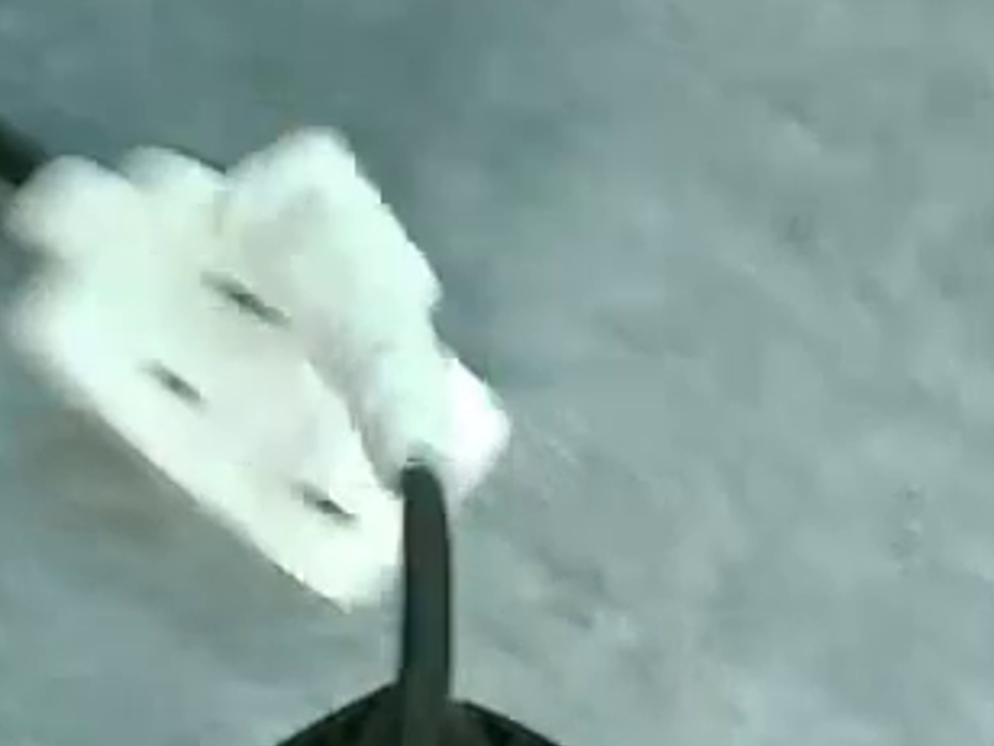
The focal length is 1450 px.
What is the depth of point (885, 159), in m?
0.177
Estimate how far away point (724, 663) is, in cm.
18.4
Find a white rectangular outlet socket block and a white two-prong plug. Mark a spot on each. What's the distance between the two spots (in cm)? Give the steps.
White rectangular outlet socket block: at (146, 324), depth ≈ 15.8 cm
White two-prong plug: at (233, 314), depth ≈ 15.9 cm
Difference in the image plane ≈ 0.9 cm
Depth difference = 15.9 - 15.8 = 0.1 cm
Total distance = √(difference in the image plane² + depth difference²) = √(0.9² + 0.1²) = 0.9 cm
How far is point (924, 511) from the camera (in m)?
0.183
